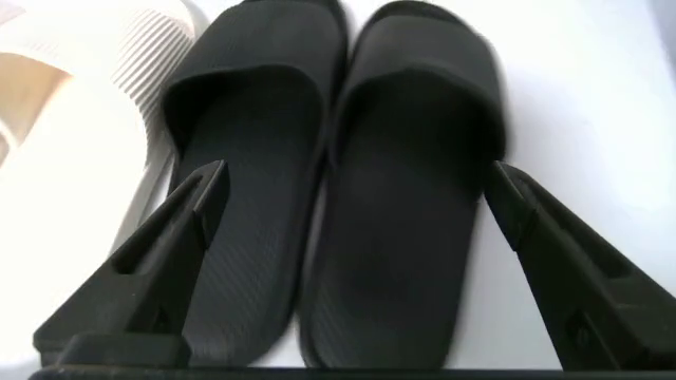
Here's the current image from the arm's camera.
> Give the depth of the point at (289, 119) relative to the camera. Answer in millimetres. Roughly is fine. Leave out the unit.
198
> How far is it from the point at (275, 43) over to the point at (558, 324)? Answer in millimetres. Roughly is fine. Leave out the unit.
184
> Figure out whether the point at (339, 232) or the point at (558, 324) is nearer the camera.
point at (558, 324)
> how far away is the point at (624, 336) from the point at (362, 170)
Answer in millimetres. Roughly is fine. Leave out the unit.
136
> Estimate, in the real 3D scene, the distance from the point at (61, 44) to the point at (339, 232). Answer in millimetres. Roughly is fine. Leave out the unit.
190
